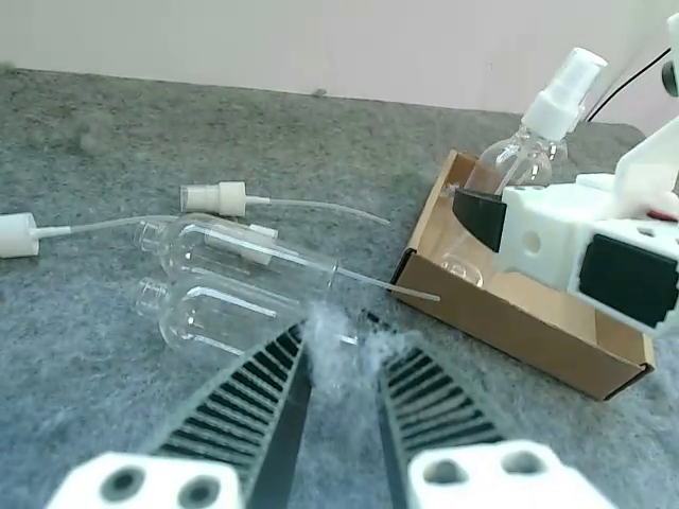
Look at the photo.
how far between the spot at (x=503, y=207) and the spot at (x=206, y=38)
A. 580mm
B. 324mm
B.
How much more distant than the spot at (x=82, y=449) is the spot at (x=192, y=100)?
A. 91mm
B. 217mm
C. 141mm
B.
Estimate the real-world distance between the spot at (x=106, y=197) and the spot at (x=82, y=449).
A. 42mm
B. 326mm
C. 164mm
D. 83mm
C.
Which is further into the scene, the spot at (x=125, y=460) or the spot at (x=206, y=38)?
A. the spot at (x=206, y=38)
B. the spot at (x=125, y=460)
A.
